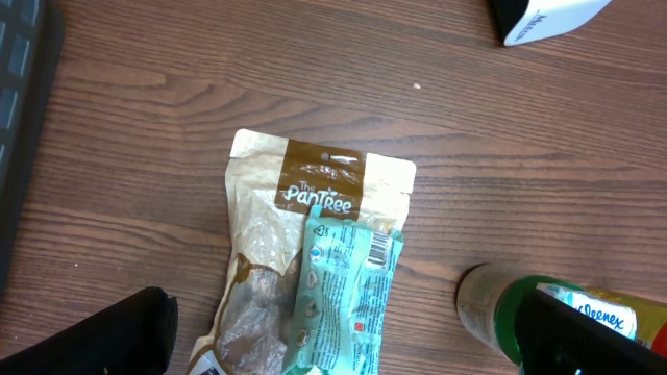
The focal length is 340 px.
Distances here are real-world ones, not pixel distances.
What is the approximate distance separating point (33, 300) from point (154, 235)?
10.1 centimetres

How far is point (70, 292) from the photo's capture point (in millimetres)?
264

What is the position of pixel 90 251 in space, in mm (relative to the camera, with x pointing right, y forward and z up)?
(-196, 268, -50)

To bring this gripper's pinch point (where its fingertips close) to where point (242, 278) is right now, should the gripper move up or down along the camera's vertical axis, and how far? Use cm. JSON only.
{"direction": "down", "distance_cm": 3.4}

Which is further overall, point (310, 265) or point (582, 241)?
point (582, 241)

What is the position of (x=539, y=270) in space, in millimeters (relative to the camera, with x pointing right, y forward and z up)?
(188, 310, -75)

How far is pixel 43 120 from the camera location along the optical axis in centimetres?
27.2

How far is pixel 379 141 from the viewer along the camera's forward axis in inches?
11.87

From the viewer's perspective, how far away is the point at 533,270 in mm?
308

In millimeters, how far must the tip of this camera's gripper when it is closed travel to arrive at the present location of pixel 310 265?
150

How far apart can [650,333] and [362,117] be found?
0.27 metres

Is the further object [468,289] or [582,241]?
[582,241]

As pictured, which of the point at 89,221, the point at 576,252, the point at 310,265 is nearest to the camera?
the point at 310,265

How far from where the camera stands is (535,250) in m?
0.31

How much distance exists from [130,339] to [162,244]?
21.7cm

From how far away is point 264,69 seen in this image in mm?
295

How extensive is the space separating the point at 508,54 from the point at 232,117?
0.26 m

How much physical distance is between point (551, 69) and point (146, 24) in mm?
375

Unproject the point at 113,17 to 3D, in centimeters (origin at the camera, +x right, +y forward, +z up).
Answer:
(-18.8, 28.4, 14.5)

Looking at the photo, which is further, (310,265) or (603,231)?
(603,231)

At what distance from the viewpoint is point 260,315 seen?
0.815ft

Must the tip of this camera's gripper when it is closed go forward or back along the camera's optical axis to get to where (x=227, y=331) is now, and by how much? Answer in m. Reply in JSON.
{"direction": "forward", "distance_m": 0.152}

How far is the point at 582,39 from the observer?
13.07 inches

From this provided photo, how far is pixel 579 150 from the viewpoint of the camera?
32.3 centimetres

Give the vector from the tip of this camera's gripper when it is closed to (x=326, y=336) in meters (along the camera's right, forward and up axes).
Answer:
(-0.004, 0.122, -0.062)

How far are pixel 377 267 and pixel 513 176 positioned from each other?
0.536 ft

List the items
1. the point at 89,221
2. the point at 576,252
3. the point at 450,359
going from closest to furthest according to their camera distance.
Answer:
the point at 89,221 → the point at 450,359 → the point at 576,252
